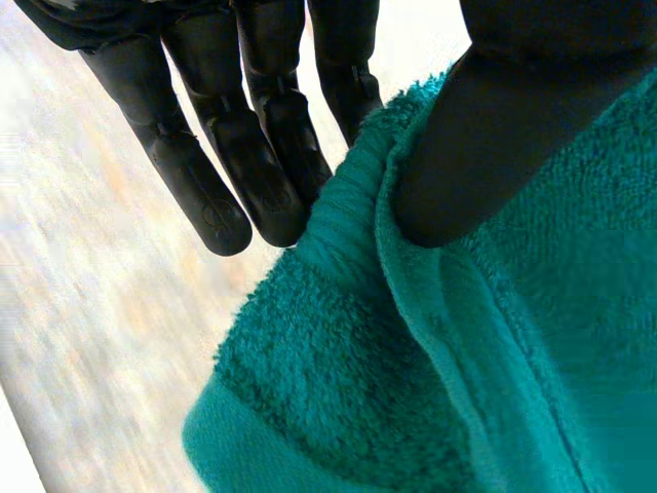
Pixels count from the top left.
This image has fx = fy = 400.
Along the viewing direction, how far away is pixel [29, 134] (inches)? Roughly 21.1 in from the viewpoint.
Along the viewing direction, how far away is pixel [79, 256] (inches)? Roughly 20.9 in from the viewpoint.
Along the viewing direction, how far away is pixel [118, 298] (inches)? Roughly 21.1 in from the viewpoint.
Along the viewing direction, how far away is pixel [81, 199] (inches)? Roughly 21.2 in from the viewpoint.
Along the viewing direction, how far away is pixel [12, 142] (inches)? Roughly 20.9 in from the viewpoint.
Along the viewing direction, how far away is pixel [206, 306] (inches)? Roughly 21.7 in from the viewpoint.
